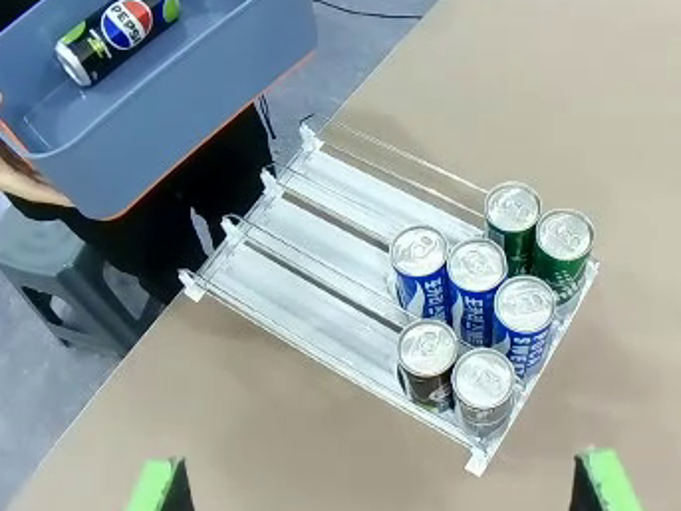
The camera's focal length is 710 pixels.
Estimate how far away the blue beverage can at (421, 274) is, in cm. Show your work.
Real size ≈ 4.3 cm
Endpoints: (396, 278), (446, 272)
Apparent size = √((446 - 396)² + (278 - 272)²) = 50 px
Depth = focal length × real size / apparent size = 710 × 4.3 / 50 = 61.1 cm
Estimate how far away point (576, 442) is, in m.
0.66
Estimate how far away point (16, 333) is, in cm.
180.1
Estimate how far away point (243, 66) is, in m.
0.55
